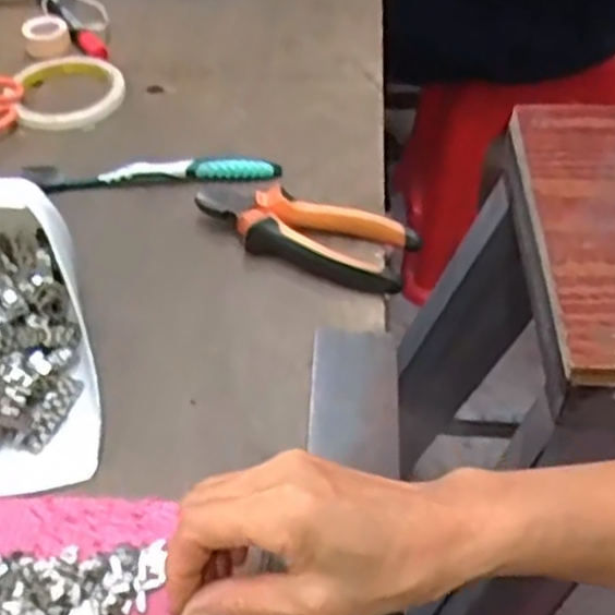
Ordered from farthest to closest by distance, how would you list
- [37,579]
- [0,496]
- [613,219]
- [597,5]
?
[597,5] → [613,219] → [0,496] → [37,579]

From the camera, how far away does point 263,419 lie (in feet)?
1.561

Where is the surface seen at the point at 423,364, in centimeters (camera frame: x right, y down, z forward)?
(13.1, 6.5, 95.7)

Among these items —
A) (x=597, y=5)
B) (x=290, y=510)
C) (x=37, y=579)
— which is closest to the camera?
(x=290, y=510)

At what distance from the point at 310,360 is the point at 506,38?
824 mm

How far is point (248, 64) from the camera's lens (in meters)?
0.743

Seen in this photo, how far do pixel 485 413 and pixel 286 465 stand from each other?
83.6 cm

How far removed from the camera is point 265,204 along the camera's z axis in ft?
1.856

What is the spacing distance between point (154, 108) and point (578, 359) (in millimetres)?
393

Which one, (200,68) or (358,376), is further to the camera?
(200,68)

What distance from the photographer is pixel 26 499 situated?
427 mm

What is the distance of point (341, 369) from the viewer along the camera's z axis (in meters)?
0.486

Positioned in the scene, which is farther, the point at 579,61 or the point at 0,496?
the point at 579,61

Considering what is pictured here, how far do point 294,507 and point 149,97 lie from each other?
1.555ft

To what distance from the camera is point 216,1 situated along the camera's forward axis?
2.670 ft

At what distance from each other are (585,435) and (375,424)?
20.3 centimetres

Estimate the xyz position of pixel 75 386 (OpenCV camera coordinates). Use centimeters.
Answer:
(-13.1, 4.5, 47.4)

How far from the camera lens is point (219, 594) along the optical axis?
0.345 m

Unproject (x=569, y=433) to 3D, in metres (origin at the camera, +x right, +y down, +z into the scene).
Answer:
(0.183, 0.088, 0.592)

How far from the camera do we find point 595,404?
0.566 meters

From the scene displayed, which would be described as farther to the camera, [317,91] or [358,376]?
[317,91]

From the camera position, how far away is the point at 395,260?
158.3 cm

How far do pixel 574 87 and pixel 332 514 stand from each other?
115.1 cm
